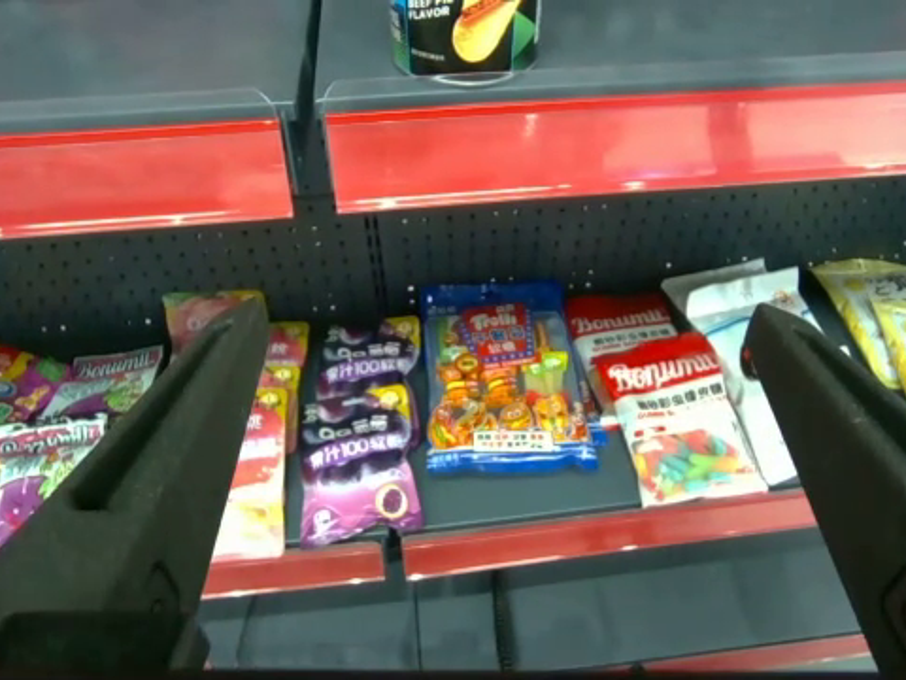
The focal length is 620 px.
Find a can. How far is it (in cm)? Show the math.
Position in the image: (459, 36)
Edges: (393, 37), (536, 37)
Apparent span = 536 - 393 = 143 px
Real span: about 6.1 cm
Distance from the camera = focal length * real span / apparent span = 620 * 6.1 / 143 = 26.4 cm
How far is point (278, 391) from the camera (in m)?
0.637
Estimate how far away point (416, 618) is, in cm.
68.1
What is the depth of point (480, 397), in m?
0.628
